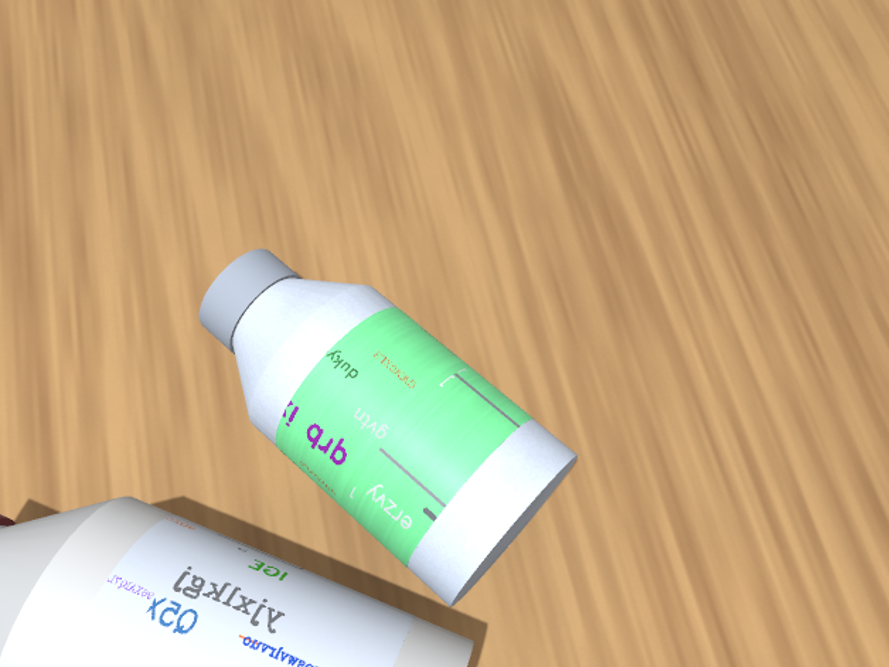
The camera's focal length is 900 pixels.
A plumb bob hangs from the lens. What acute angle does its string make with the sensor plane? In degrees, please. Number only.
65

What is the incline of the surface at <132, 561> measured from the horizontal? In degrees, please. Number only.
31

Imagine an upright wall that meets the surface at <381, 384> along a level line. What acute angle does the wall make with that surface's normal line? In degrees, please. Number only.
1

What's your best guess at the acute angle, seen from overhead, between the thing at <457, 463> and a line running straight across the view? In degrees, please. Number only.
41

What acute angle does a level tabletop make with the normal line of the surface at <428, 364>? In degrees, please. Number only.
60

